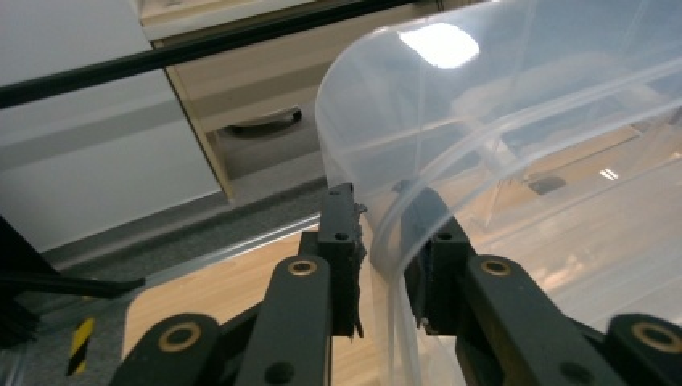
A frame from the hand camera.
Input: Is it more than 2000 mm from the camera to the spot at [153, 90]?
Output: Nope
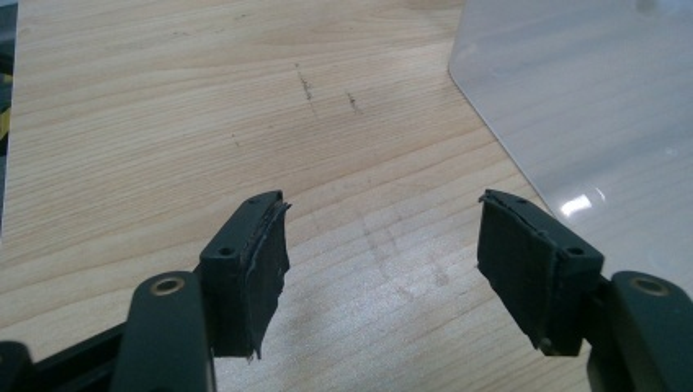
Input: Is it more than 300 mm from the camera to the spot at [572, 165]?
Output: Nope
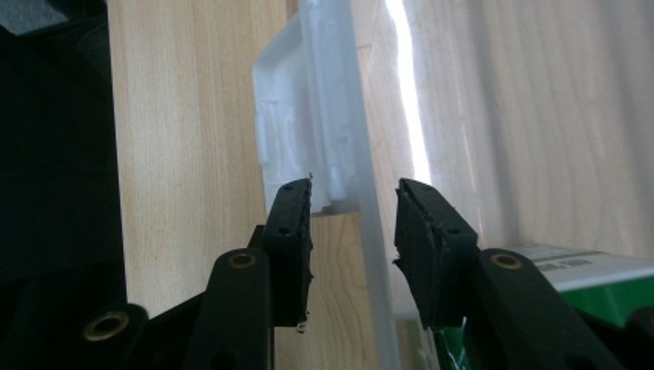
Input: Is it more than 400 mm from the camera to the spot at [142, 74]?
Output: Nope
